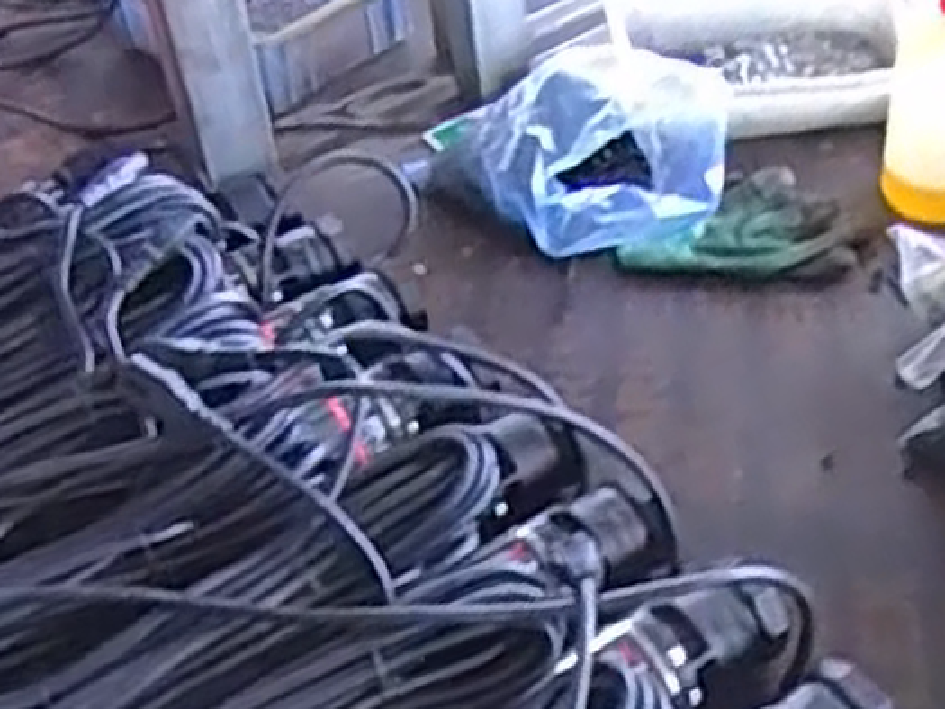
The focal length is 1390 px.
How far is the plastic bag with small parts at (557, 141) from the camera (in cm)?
101.8
